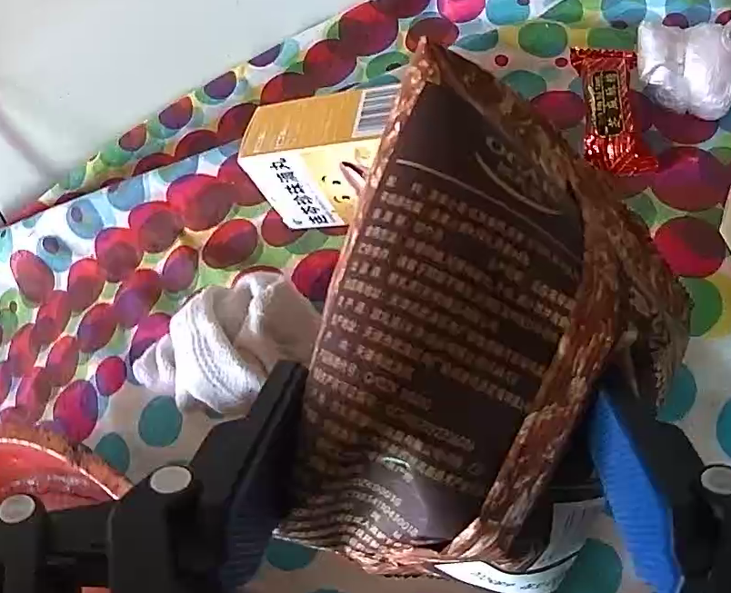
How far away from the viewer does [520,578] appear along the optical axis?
0.117 m

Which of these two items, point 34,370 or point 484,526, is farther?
point 34,370

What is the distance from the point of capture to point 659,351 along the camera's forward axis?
0.368 ft

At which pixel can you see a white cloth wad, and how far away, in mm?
[226,338], 193 mm

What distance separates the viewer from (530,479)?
3.81 inches

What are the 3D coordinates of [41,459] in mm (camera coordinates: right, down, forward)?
(-145, 76, 211)

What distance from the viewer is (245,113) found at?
0.979 ft

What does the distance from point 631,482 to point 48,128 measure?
34.9cm

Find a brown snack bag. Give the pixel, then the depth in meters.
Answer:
(473, 311), 0.093 meters

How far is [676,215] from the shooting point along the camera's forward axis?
0.625 ft

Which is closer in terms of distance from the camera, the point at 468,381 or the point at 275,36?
the point at 468,381

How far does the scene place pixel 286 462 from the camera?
0.100m

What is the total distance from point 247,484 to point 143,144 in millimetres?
270

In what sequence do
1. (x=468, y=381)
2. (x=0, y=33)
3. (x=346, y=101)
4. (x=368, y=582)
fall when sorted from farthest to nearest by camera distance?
(x=0, y=33) → (x=346, y=101) → (x=368, y=582) → (x=468, y=381)

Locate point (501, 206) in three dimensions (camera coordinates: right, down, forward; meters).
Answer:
(0.023, -0.015, 0.092)

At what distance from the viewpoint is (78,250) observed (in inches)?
11.42

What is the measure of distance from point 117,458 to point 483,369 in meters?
0.204

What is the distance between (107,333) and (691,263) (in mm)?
271

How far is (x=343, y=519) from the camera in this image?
0.338ft
